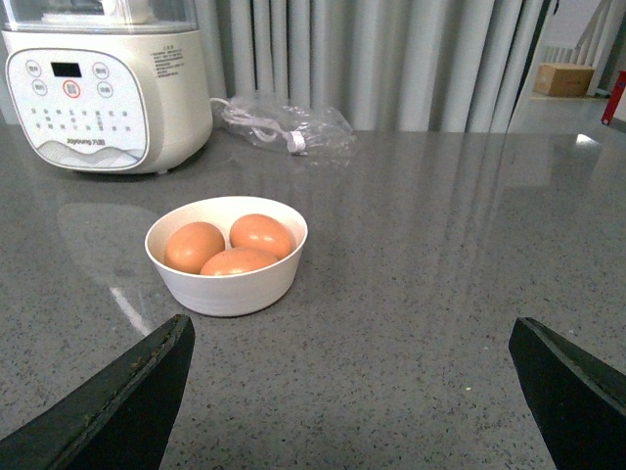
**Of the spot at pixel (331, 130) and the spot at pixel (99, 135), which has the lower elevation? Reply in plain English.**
The spot at pixel (331, 130) is lower.

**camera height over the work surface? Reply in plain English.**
The camera is at 19.2 centimeters.

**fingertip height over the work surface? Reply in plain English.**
I'd estimate 12.1 centimeters.

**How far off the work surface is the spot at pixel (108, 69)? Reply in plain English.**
Its height is 13.5 centimeters.

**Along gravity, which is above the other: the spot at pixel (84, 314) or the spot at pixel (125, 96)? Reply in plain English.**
The spot at pixel (125, 96) is higher.

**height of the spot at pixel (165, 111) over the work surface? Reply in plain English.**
Its height is 8.7 centimeters.

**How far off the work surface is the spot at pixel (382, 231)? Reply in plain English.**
Its height is 0.0 centimeters.

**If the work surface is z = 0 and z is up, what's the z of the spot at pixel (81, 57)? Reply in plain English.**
It's 14.7 centimeters up.

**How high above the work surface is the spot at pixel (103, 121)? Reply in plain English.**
It's 8.2 centimeters up.

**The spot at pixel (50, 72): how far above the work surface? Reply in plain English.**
It's 13.2 centimeters up.

